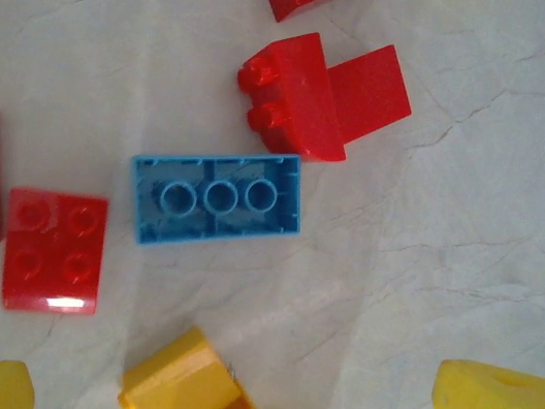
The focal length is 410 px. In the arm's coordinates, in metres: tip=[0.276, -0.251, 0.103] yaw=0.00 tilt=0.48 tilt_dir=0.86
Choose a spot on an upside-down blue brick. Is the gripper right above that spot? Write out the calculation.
Upside-down blue brick: pixel (218, 198)
Spot straight below the gripper: (167, 293)
Offset right in the image: about 0.017 m
Offset up in the image: about 0.040 m
Image right, in the arm's axes = (cos(yaw), sin(yaw)) = (cos(0.00), sin(0.00)) = (1.000, 0.000)
Image up, in the arm's axes = (-sin(yaw), cos(yaw)) = (0.000, 1.000)
Move = offset right * image right + offset up * image up = 0.017 * (1.000, 0.000) + 0.040 * (0.000, 1.000) = (0.017, 0.040) m
Target = tip + move = (0.276, -0.251) + (0.017, 0.040) = (0.293, -0.211) m
Length of the move = sqrt(0.017^2 + 0.040^2) = 0.043 m
Lined up (within 0.02 m)? 0.043 >= 0.02, so no
